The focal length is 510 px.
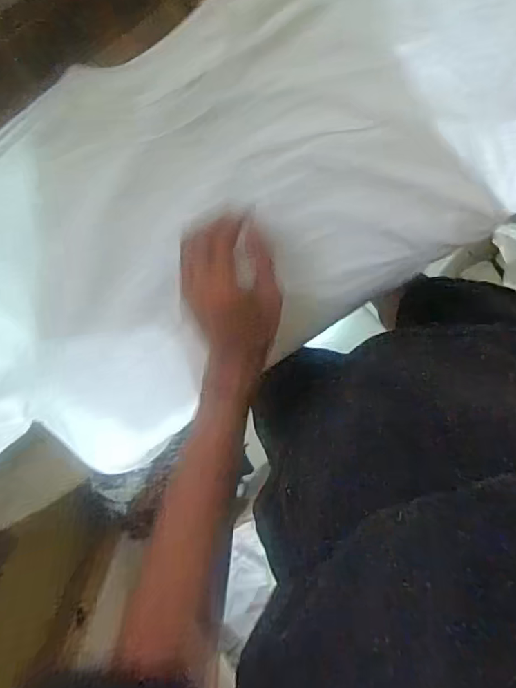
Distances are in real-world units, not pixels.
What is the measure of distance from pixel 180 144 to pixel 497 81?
0.32 m

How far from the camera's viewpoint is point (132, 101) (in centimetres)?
42.2

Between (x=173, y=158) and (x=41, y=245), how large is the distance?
0.17m

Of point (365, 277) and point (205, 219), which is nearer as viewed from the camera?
point (205, 219)

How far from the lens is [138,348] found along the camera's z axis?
577mm

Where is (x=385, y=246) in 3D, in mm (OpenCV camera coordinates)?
(136, -111, 528)

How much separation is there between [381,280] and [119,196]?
0.29 metres

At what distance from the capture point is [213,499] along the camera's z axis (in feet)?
1.54

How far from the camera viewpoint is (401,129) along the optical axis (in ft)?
1.54

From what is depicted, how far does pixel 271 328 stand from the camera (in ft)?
1.56

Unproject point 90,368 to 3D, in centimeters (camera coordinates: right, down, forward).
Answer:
(-18.0, 1.4, 57.3)

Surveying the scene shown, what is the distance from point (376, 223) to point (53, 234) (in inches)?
13.13

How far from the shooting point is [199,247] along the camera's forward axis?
0.43m

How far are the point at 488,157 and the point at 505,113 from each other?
4.6 cm

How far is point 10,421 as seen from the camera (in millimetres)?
583

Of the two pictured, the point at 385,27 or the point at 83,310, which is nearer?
the point at 385,27

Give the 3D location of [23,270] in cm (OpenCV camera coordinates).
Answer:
(-24.4, -8.5, 52.7)

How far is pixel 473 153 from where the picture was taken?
470 mm

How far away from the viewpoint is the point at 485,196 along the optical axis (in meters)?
0.48

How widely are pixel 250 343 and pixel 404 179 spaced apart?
0.754ft

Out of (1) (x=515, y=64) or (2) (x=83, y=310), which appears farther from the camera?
(2) (x=83, y=310)
